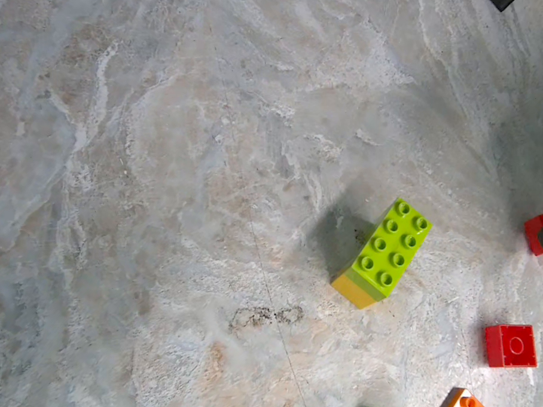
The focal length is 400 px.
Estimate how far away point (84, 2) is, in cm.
32.7
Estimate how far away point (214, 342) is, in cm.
29.2
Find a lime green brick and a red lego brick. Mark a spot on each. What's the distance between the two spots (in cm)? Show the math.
Lime green brick: pixel (393, 245), depth ≈ 28.1 cm
Red lego brick: pixel (508, 339), depth ≈ 32.6 cm
Difference across the image ≈ 12.2 cm
Depth difference = 32.6 - 28.1 = 4.5 cm
Total distance = sqrt(difference across the image^2 + depth difference^2) = sqrt(12.2^2 + 4.5^2) = 13.0 cm
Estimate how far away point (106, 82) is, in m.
0.32
